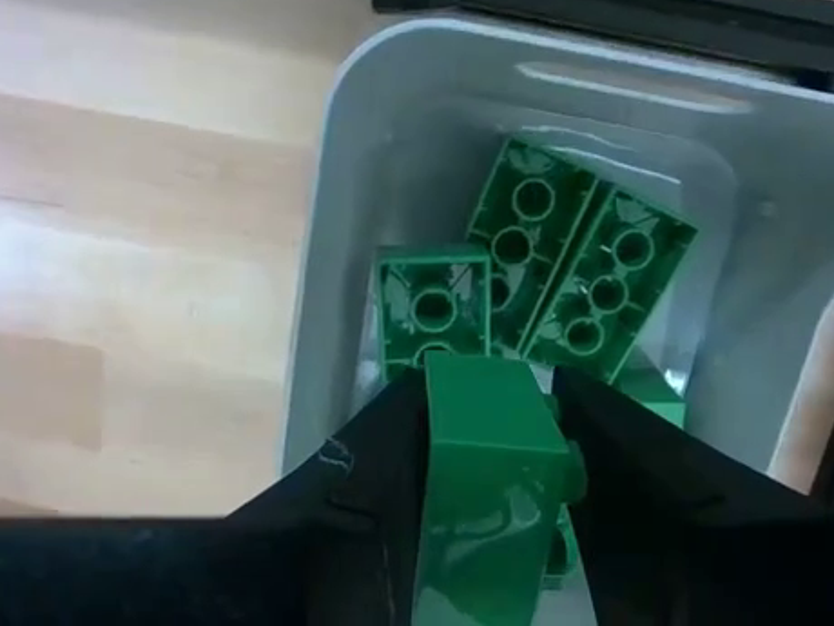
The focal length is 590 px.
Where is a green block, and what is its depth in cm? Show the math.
Pixel: (436, 278)
Edge pixels: (378, 315), (489, 309)
Size in pixels = sqrt((489 - 378)**2 + (315 - 309)**2) = 111 px
Physical size ~ 3.1 cm
Depth = focal length * physical size / size in pixels = 590 * 3.1 / 111 = 16.5 cm
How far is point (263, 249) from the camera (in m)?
0.217
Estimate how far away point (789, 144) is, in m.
0.156
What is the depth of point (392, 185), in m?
0.208
